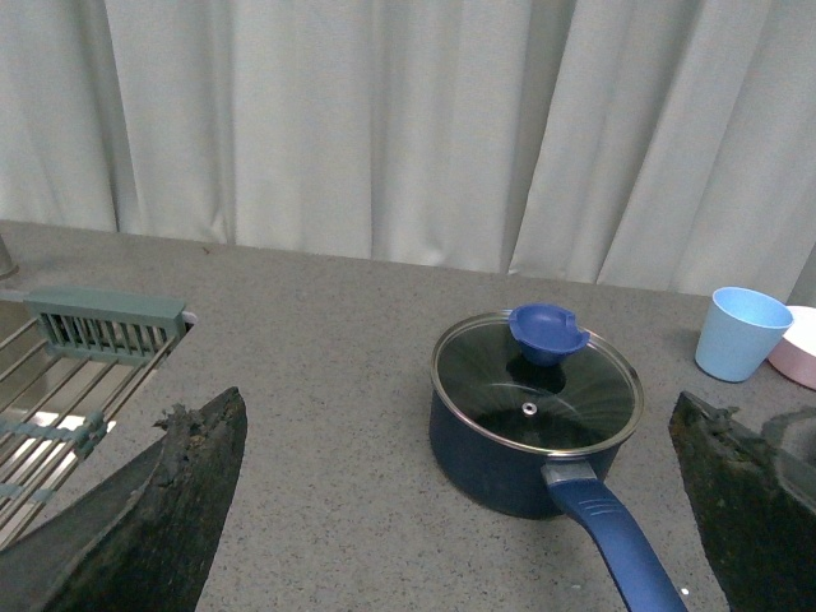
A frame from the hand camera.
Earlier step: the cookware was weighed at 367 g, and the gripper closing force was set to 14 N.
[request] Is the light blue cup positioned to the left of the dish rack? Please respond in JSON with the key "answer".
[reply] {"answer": "no"}
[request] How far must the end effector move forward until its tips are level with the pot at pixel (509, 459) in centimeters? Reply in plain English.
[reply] The forward offset of the pot at pixel (509, 459) from the gripper's fingertips along the tool axis is 17.5 cm.
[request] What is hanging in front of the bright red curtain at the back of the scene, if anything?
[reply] Nothing; the curtain is white or light grey.
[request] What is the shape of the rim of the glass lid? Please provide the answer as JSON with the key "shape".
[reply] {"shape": "round"}
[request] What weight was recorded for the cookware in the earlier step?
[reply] 367 g
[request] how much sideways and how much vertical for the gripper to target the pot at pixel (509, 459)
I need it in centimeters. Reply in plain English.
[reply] The in-plane displacement between the gripper axis and the pot at pixel (509, 459) amounts to 6.1 cm to the right and 19.6 cm down.
